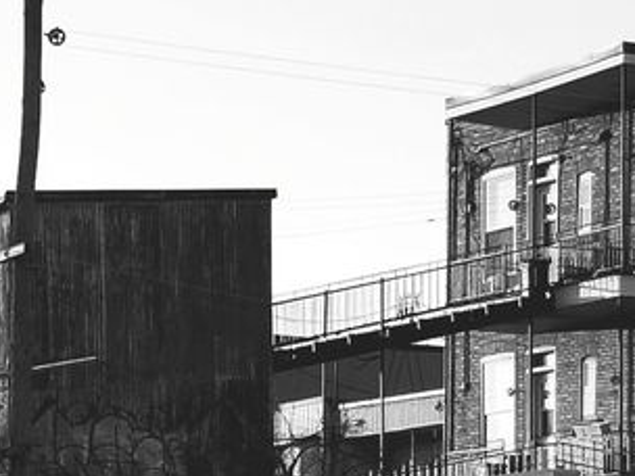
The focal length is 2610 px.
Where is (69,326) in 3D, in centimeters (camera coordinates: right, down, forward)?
(-443, 159, 4675)

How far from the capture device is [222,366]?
153 ft

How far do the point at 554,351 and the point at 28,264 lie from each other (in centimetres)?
1420

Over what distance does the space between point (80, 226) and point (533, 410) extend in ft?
29.2

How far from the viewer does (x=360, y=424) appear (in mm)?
63717

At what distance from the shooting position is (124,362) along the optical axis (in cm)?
4680

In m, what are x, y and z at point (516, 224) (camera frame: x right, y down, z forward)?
(3.43, -0.23, 45.06)

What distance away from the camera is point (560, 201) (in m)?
44.0

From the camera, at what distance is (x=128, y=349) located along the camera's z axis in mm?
46863

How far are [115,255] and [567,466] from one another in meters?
9.71

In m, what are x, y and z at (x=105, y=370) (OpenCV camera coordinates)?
(-3.79, 2.37, 46.73)

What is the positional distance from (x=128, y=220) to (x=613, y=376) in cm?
976

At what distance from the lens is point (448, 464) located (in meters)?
44.8

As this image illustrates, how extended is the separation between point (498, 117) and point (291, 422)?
2355 cm

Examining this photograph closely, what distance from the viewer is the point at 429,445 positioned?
203 feet

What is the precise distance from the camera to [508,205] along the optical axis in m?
45.4

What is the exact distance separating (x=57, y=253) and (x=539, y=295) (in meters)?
9.87

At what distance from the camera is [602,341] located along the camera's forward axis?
1694 inches
